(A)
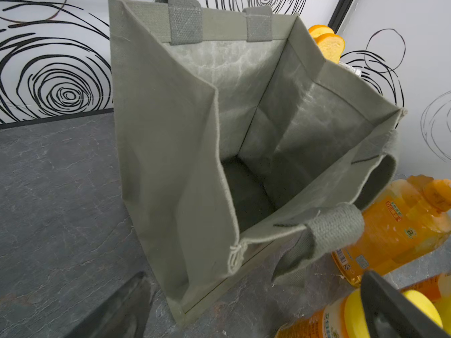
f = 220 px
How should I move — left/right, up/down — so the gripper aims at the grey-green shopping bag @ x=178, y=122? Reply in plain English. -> 6.1cm to the left and 2.6cm up to line up with the grey-green shopping bag @ x=178, y=122.
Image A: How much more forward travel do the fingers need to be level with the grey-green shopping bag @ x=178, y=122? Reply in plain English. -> Something like 10.8cm.
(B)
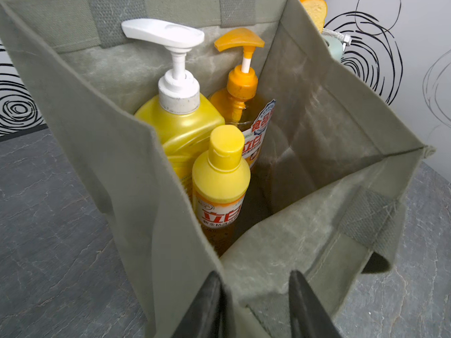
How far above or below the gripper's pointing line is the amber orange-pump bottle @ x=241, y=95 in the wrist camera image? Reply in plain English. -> Nudge it 2.5cm up.
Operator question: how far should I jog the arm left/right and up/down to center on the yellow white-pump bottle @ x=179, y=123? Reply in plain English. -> Approximately 6.8cm to the left and 1.8cm up.
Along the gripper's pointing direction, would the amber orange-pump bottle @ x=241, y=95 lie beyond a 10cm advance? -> Yes
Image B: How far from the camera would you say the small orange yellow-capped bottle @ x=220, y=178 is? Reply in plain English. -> Approximately 19.0cm.
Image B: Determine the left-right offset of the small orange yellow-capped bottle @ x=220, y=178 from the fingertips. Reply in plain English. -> Approximately 2.9cm to the left.
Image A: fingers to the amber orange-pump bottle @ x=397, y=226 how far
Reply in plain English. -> 29.5cm, roughly.
